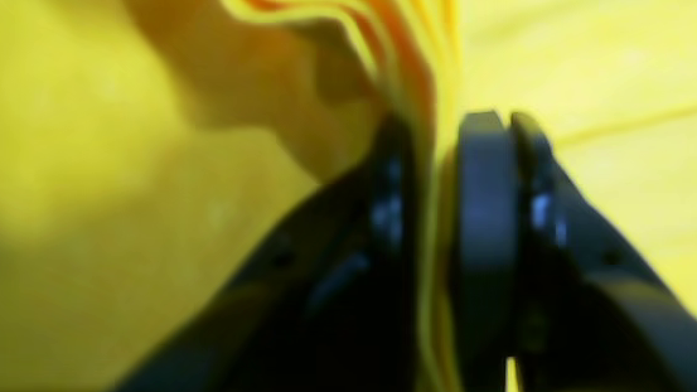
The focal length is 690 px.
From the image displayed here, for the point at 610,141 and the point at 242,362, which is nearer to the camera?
the point at 242,362

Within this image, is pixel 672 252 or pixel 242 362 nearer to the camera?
pixel 242 362

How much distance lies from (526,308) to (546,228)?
1.3 cm

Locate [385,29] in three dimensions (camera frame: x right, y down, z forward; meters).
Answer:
(0.007, -0.029, 0.119)

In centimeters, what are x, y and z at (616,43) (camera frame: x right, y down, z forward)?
(7.7, -4.4, 18.6)

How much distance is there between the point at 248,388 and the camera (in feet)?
0.228

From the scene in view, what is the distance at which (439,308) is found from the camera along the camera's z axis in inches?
3.80

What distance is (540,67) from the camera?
0.184 meters

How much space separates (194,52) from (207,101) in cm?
1.0

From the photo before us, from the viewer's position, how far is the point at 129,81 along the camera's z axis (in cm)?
14.8

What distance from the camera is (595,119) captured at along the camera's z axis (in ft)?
0.601

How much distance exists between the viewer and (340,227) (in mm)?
90

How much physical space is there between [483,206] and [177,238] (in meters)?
0.074

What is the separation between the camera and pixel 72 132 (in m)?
0.146

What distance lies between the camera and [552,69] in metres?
0.184

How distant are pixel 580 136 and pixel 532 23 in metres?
0.034

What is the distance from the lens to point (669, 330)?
6.6cm

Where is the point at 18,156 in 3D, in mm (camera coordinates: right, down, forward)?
(-64, -8, 145)

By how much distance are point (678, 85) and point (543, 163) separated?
117 mm

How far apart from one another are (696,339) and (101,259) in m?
0.113
